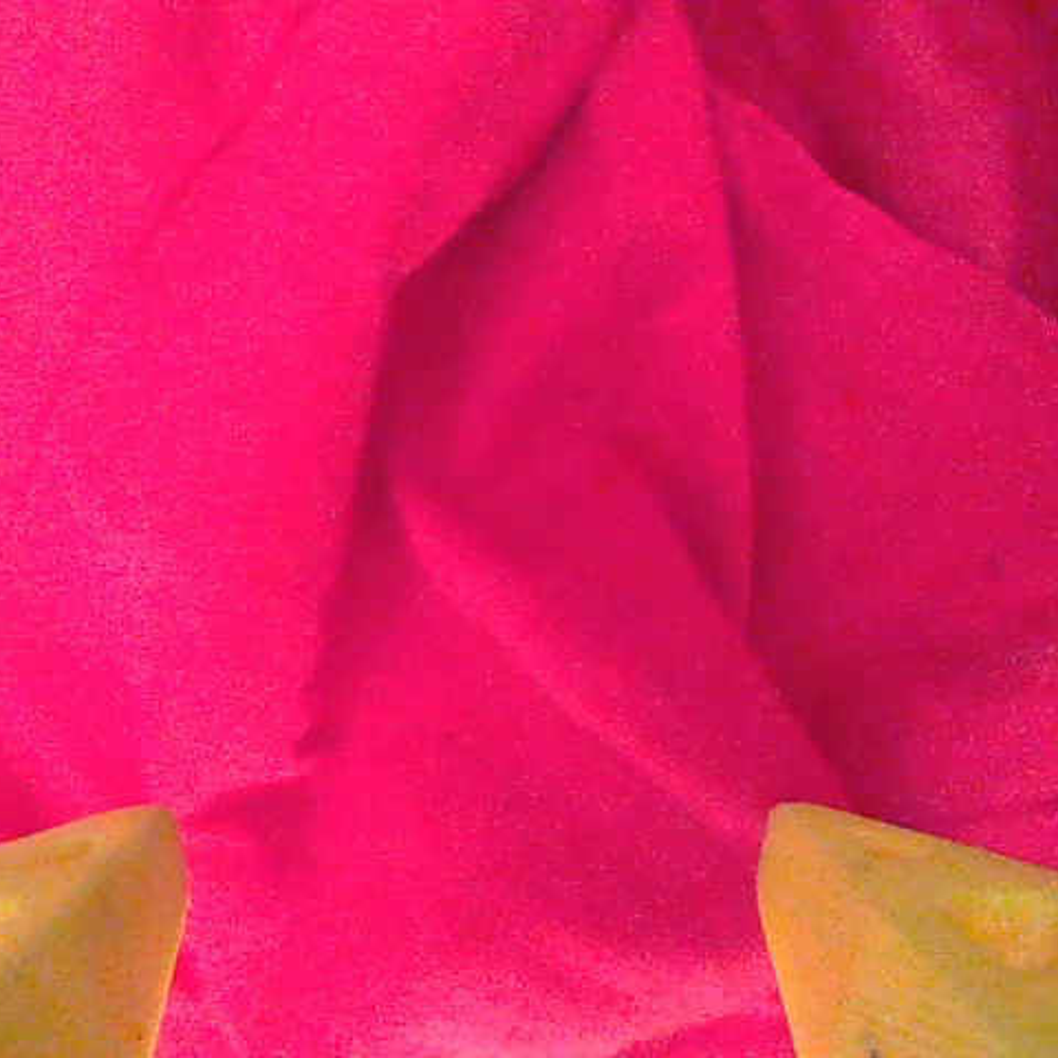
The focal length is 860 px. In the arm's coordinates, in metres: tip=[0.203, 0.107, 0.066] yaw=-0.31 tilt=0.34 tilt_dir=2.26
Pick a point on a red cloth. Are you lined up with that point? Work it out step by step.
Red cloth: at (470, 450)
Going straight down, the gripper lands at: (547, 685)
Gap right in the picture ~ -0.012 m
Gap up in the picture ~ 0.036 m
Picture right, in the arm's axes = (cos(yaw), sin(yaw)) = (cos(-0.31), sin(-0.31)) = (0.952, -0.305)
Picture up, in the arm's axes = (-sin(yaw), cos(yaw)) = (0.305, 0.952)
Move = gap right * picture right + gap up * picture up = -0.012 * (0.952, -0.305) + 0.036 * (0.305, 0.952) = (0.000, 0.038) m
New position = tip + move = (0.203, 0.107) + (0.000, 0.038) = (0.203, 0.145) m
Length of the move = sqrt(0.000**2 + 0.038**2) = 0.038 m
Lined up (within 0.02 m)? 0.038 >= 0.02, so no
